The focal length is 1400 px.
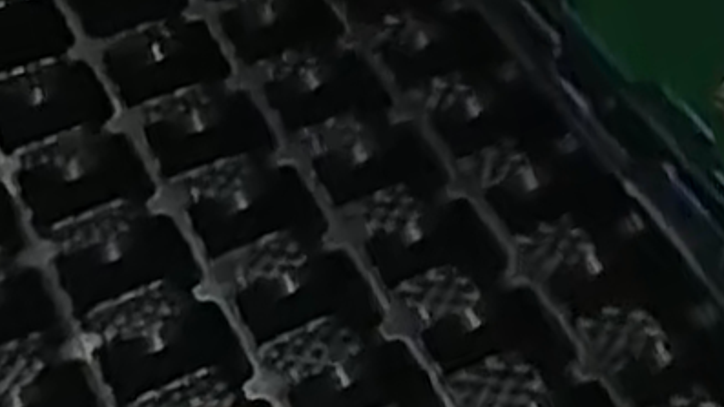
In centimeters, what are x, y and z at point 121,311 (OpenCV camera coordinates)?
(-6.8, 3.0, 39.7)

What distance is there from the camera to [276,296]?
15.08 inches

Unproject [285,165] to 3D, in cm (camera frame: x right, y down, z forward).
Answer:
(-2.2, -1.1, 39.6)

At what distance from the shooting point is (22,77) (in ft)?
1.48

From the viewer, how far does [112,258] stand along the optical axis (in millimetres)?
389

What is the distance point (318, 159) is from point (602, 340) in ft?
0.31

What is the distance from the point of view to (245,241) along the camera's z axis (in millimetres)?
408

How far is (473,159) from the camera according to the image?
1.419 ft

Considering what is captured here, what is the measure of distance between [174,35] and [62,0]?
0.04 meters

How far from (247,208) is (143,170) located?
35 mm

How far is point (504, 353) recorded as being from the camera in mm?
384

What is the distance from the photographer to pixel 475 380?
0.38 m

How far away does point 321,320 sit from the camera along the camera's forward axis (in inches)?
15.27

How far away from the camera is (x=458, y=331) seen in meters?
0.38

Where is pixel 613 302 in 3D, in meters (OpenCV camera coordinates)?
(0.070, 0.027, 0.394)
